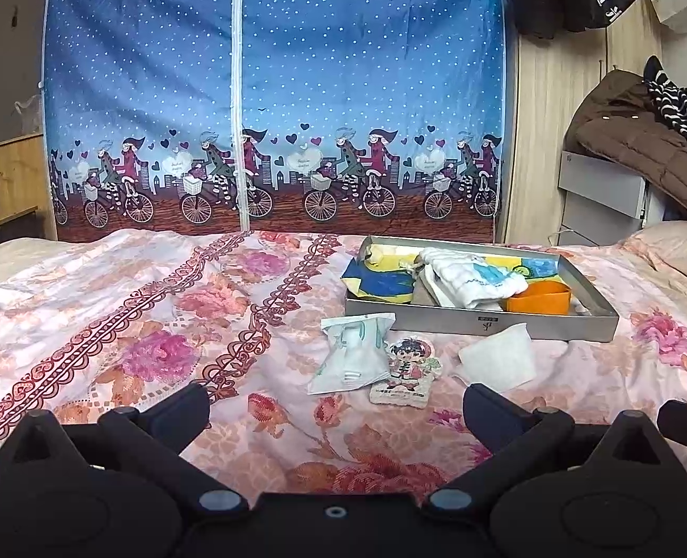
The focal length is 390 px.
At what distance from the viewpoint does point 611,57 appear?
0.966 m

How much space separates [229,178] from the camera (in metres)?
1.093

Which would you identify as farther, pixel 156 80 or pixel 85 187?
pixel 85 187

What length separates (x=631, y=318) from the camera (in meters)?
0.454

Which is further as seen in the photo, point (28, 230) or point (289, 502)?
point (28, 230)

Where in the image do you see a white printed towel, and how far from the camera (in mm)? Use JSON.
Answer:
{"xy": [474, 275], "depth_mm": 446}

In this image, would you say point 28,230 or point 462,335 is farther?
point 28,230

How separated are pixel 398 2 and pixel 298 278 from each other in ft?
2.997

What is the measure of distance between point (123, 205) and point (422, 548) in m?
1.308

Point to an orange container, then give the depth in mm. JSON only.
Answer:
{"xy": [540, 297], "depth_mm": 440}

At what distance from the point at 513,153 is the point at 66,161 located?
4.901 ft

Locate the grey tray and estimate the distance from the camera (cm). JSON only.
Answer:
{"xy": [485, 322], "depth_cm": 42.8}

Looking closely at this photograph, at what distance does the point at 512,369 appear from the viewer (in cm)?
35.6

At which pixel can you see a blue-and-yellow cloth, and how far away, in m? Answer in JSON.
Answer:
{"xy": [379, 282], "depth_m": 0.563}

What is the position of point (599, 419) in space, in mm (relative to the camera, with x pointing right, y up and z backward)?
(231, -124, -281)

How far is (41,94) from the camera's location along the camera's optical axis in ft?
3.321

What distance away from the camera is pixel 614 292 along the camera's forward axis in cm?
53.3

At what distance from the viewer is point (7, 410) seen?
0.253 meters

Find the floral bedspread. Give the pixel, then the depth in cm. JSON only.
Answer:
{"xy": [132, 298], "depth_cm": 46.7}

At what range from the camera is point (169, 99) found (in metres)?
0.990

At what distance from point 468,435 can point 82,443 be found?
0.932 feet

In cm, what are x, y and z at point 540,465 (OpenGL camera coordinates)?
(4.4, -4.1, -7.2)
